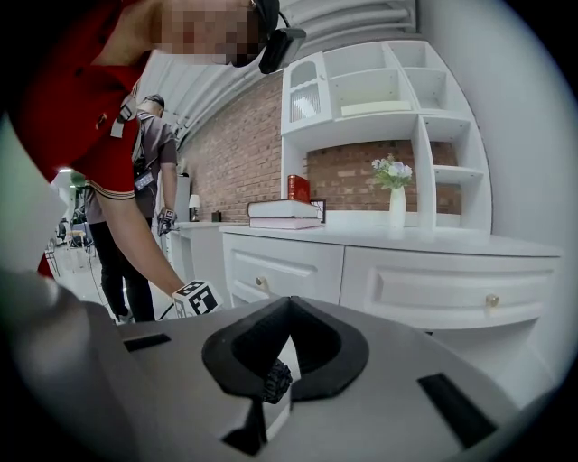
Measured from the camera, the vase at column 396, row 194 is 0.52 meters away.
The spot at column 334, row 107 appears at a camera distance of 0.54 meters.
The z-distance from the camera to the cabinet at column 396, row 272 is 0.19 meters.
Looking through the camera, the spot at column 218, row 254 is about 1.00 meters away.
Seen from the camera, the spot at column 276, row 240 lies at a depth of 0.31 meters.
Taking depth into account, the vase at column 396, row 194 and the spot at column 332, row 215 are 0.38 meters apart.
